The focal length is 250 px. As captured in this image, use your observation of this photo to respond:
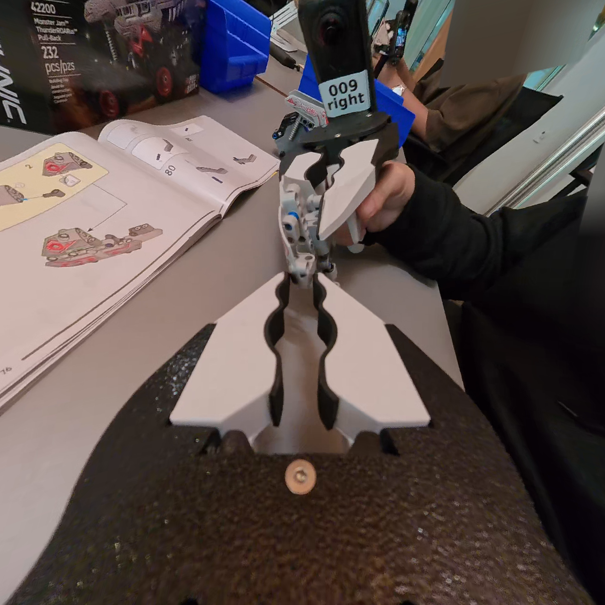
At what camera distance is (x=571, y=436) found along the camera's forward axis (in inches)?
8.00

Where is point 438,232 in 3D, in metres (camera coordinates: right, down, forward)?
(0.159, -0.082, 0.298)

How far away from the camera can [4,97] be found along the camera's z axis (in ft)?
0.623

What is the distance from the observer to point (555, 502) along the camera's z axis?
0.639ft

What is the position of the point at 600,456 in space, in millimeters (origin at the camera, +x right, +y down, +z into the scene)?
(223, 115, 190)

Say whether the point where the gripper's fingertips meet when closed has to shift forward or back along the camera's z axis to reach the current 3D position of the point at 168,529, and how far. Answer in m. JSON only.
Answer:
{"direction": "back", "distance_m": 0.109}

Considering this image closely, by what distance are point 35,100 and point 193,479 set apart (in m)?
0.306

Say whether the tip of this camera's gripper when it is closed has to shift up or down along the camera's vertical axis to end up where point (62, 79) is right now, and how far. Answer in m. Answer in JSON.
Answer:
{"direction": "up", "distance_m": 0.164}

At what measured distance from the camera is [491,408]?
9.39 inches

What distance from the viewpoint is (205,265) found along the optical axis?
0.206 m

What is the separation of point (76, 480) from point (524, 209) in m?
0.493

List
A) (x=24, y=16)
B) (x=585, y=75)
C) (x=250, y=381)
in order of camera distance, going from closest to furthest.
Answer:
(x=250, y=381)
(x=24, y=16)
(x=585, y=75)

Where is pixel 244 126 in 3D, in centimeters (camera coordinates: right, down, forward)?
(-9.1, -27.6, 39.8)

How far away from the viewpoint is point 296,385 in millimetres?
178

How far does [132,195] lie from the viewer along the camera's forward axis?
202mm

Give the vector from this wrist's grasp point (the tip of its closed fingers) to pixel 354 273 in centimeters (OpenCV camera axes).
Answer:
(6.0, -1.8, 13.6)

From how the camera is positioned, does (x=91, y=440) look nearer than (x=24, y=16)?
Yes

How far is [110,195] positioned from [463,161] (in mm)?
1300

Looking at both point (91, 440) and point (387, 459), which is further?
point (91, 440)

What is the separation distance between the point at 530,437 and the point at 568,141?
398.6 centimetres

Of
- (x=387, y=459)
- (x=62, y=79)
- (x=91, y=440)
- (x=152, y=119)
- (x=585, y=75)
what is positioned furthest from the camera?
(x=585, y=75)

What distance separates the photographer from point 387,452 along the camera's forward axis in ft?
0.203

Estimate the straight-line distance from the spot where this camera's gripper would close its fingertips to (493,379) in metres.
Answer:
0.232

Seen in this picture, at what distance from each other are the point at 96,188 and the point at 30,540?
0.681 ft

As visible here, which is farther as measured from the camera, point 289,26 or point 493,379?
point 289,26

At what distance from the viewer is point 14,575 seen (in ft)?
0.292

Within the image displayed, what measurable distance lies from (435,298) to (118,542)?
35.6 cm
